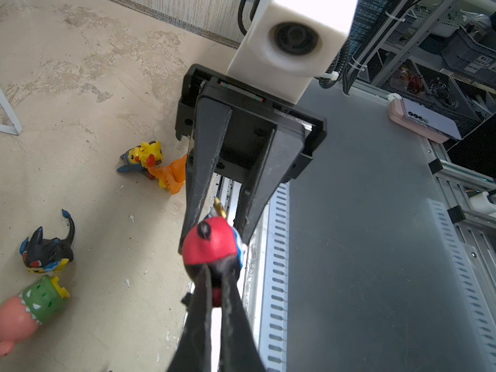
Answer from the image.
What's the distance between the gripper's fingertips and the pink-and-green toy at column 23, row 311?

0.265 metres

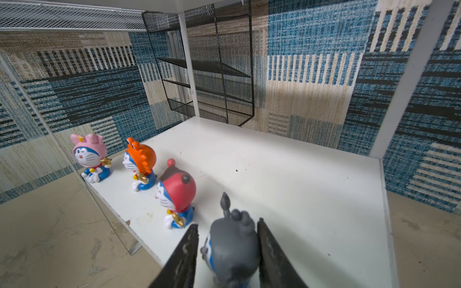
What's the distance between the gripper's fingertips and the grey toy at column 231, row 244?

0.022 metres

